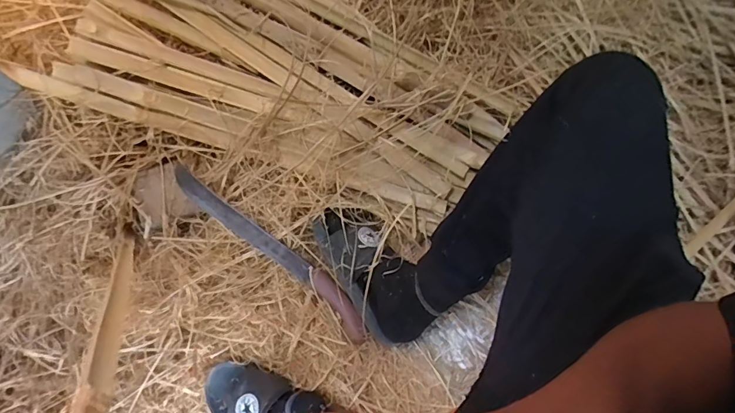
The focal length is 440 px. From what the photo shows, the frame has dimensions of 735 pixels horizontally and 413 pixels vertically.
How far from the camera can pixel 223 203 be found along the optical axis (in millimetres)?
721

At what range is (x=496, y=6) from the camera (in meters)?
0.770

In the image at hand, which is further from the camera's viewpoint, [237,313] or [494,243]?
[237,313]

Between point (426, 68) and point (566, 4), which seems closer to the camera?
point (426, 68)

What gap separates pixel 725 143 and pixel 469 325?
0.599 metres

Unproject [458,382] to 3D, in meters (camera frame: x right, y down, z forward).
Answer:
(0.148, 0.287, 0.709)

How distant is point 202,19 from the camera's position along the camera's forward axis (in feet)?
2.491

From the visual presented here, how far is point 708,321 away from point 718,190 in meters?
0.688

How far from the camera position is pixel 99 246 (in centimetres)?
73.5

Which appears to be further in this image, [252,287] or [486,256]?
[252,287]

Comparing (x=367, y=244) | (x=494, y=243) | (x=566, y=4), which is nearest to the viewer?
(x=494, y=243)

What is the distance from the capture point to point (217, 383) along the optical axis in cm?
67.9

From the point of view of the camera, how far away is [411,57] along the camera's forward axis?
2.481ft

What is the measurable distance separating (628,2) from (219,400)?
1.085 meters

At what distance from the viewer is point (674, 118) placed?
84.2cm

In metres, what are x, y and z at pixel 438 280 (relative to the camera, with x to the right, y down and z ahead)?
(0.104, 0.107, 0.636)

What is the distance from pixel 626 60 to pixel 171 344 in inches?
28.98

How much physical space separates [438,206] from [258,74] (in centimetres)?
38.8

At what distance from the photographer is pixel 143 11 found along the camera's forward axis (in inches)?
30.23

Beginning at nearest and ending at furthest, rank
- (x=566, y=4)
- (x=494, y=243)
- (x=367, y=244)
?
(x=494, y=243), (x=367, y=244), (x=566, y=4)

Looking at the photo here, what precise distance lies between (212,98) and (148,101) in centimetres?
10.3

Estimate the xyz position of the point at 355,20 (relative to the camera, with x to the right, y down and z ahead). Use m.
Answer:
(-0.021, -0.328, 0.769)

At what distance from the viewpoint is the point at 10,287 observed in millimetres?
720
